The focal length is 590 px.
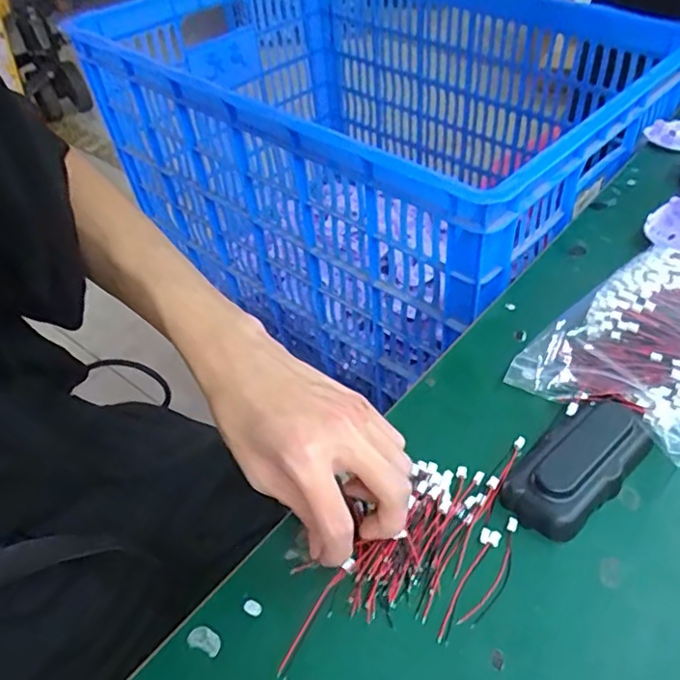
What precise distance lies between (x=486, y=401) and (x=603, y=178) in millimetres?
378

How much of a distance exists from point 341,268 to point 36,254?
31.9cm

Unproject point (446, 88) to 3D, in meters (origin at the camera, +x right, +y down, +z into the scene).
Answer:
(0.171, -0.398, 0.947)

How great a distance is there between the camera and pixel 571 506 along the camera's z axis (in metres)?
0.325

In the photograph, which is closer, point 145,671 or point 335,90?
point 145,671

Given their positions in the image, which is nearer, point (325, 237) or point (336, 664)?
point (336, 664)

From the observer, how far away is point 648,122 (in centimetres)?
64.9

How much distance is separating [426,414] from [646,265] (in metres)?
0.204

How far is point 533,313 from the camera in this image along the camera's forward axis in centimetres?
46.9

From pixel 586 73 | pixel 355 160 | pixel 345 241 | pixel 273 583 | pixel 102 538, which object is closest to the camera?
pixel 273 583

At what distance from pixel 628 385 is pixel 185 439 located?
345 mm

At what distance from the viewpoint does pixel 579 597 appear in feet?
1.008

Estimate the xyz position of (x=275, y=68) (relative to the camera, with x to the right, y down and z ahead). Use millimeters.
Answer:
(-103, -446, 1009)

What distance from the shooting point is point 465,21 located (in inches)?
33.36

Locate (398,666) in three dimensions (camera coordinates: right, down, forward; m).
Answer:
(0.030, 0.169, 0.292)

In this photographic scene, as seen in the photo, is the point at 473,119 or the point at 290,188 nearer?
the point at 290,188

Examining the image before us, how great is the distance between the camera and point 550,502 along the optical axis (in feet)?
1.080

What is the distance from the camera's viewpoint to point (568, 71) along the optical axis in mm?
785

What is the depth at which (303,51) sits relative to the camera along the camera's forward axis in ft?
3.402

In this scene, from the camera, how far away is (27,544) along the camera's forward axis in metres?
0.366

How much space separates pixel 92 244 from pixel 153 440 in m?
0.161

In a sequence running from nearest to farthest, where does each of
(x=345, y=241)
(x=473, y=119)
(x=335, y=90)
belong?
(x=345, y=241) → (x=473, y=119) → (x=335, y=90)

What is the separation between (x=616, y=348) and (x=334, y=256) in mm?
342
